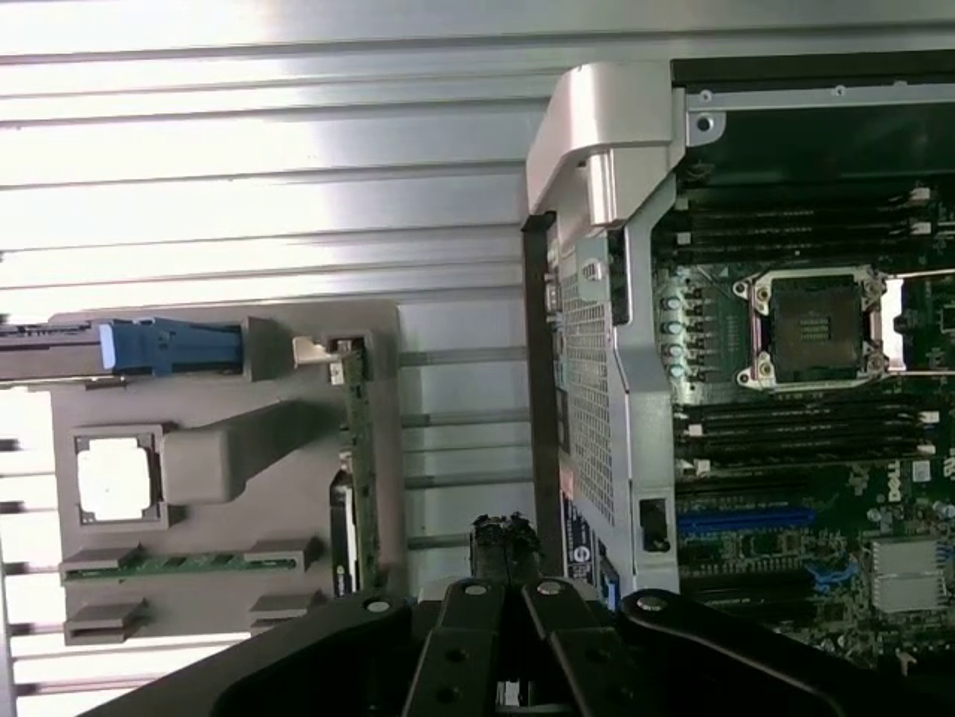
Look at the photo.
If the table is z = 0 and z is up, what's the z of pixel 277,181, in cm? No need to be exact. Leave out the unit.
0
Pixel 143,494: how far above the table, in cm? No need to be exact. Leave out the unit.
2
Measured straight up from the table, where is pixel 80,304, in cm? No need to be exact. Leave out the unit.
0
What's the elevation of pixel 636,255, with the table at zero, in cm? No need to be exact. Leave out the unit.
15
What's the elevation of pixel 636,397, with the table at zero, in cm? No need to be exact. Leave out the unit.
17
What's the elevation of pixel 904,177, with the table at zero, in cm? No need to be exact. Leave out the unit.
2
